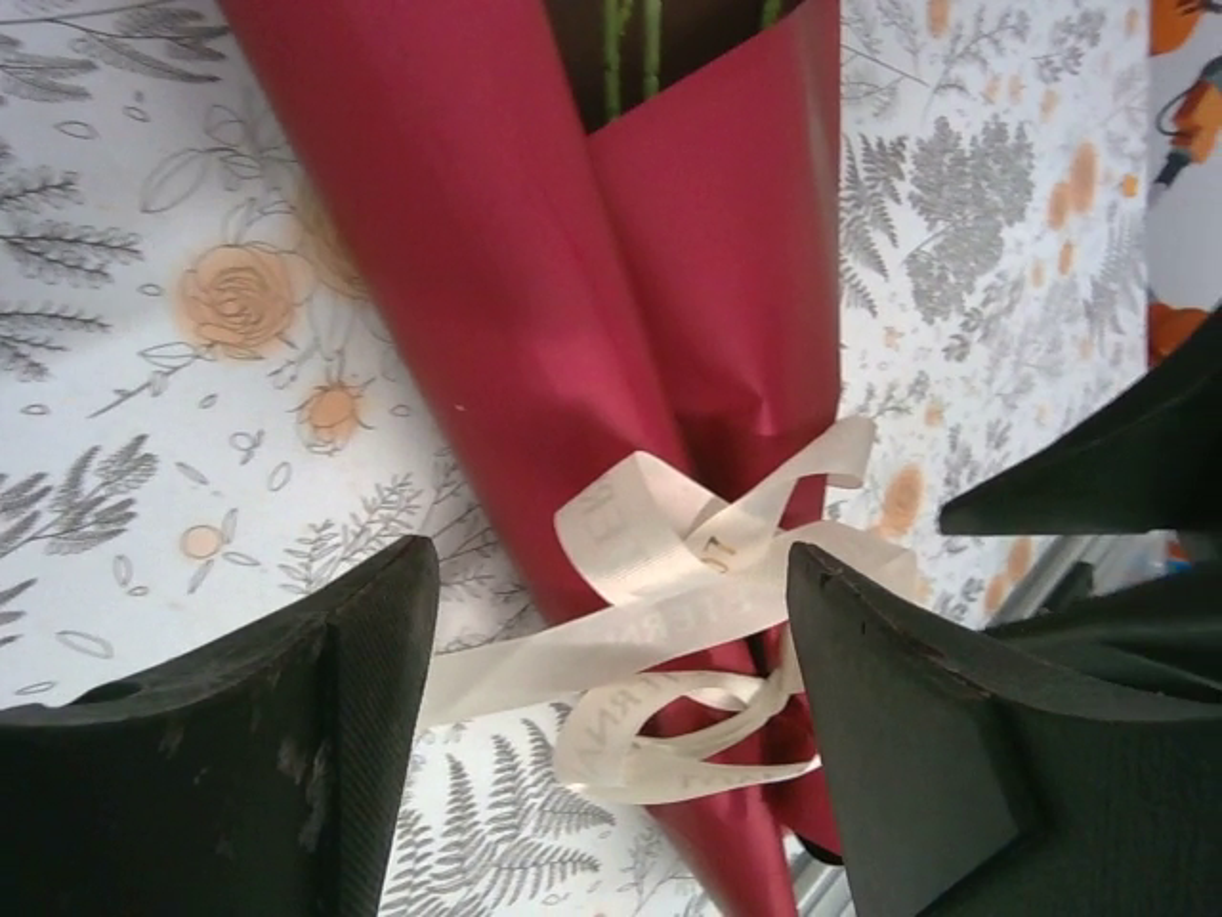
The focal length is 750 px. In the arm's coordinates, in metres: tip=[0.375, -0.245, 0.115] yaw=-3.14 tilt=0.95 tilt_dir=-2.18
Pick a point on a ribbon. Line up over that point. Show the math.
Ribbon: at (640, 526)
Where the gripper would land: (401, 485)
Error right in the picture ≈ 0.027 m
Error up in the picture ≈ -0.002 m
Picture right, in the arm's axes = (cos(yaw), sin(yaw)) = (cos(-3.14), sin(-3.14)) = (-1.000, -0.002)
Picture up, in the arm's axes = (-sin(yaw), cos(yaw)) = (0.002, -1.000)
Move = error right × picture right + error up × picture up = 0.027 × (-1.000, -0.002) + (-0.002) × (0.002, -1.000) = (-0.027, 0.002) m
Target = tip + move = (0.375, -0.245) + (-0.027, 0.002) = (0.348, -0.243) m
Distance to move = √((-0.027)² + 0.002²) = 0.027 m
Already lined up (within 0.02 m)? 0.027 ≥ 0.02, so no
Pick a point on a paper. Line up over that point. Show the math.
Paper: at (495, 287)
Where the gripper would land: (401, 485)
Error right in the picture ≈ 0.000 m
Error up in the picture ≈ 0.055 m
Picture right, in the arm's axes = (cos(yaw), sin(yaw)) = (cos(-3.14), sin(-3.14)) = (-1.000, -0.002)
Picture up, in the arm's axes = (-sin(yaw), cos(yaw)) = (0.002, -1.000)
Move = error right × picture right + error up × picture up = 0.000 × (-1.000, -0.002) + 0.055 × (0.002, -1.000) = (0.000, -0.055) m
Target = tip + move = (0.375, -0.245) + (0.000, -0.055) = (0.375, -0.300) m
Distance to move = √(0.000² + (-0.055)²) = 0.055 m
Already lined up (within 0.02 m)? 0.055 ≥ 0.02, so no
